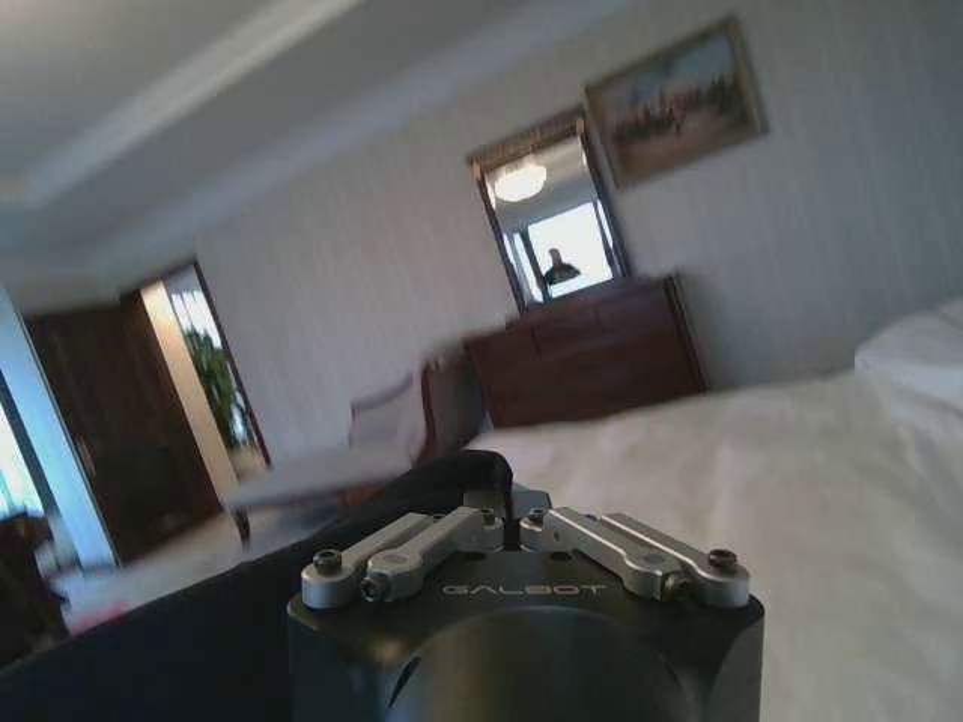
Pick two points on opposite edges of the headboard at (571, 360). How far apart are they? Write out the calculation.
Physical span ≈ 110.8 cm
Opposite edges: (482, 385), (686, 328)
Span in pixels = sqrt((686 - 482)^2 + (385 - 328)^2) = 212 px
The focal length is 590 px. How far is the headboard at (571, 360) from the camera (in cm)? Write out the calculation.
Depth = focal length * physical span / span in pixels = 590 * 110.8 / 212 = 308.4 cm
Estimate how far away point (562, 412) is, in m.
3.125
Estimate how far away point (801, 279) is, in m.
3.011
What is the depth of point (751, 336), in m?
3.152
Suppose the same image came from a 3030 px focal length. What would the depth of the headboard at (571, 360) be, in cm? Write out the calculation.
Depth = focal length * physical span / span in pixels = 3030 * 110.8 / 212 = 1583.6 cm
